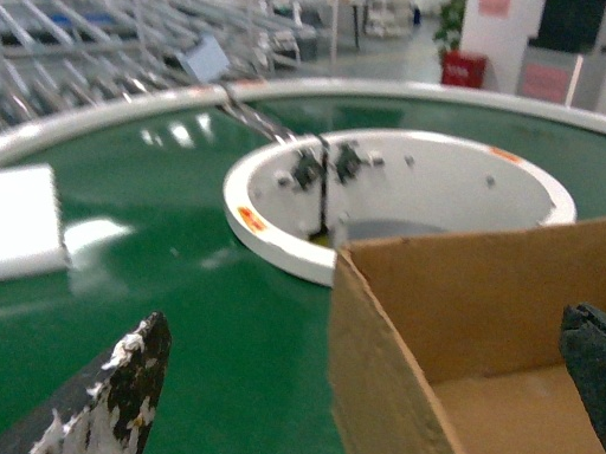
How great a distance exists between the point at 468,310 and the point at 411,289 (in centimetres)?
7.1

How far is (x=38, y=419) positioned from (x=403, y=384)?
23.3 centimetres

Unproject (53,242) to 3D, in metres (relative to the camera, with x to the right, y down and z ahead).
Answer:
(-0.348, 0.022, 0.689)

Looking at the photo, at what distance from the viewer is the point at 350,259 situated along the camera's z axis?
0.380 metres

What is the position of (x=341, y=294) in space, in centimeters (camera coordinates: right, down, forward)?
(3.0, 5.2, 36.7)

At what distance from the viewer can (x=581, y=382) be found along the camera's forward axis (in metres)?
0.092

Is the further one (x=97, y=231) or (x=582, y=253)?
(x=97, y=231)

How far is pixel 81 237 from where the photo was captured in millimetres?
765

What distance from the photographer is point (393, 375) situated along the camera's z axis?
11.24 inches

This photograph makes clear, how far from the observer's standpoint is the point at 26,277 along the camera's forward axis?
66.9cm

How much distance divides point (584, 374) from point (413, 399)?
18.0 centimetres

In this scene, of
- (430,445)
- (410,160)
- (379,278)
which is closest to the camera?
(430,445)

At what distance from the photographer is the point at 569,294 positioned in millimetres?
465

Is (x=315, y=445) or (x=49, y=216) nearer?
(x=315, y=445)

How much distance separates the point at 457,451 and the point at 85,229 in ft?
2.329

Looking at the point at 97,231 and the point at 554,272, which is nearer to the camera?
the point at 554,272

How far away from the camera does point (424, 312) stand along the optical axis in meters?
0.429

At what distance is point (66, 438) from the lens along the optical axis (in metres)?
0.066

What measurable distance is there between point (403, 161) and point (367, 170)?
0.295ft

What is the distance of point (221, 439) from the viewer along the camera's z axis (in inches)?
17.87

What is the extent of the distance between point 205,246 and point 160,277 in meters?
0.094

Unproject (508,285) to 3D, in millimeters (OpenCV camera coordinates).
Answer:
(192, 55, 437)

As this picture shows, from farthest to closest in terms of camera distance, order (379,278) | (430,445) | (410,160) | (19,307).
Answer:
1. (410,160)
2. (19,307)
3. (379,278)
4. (430,445)
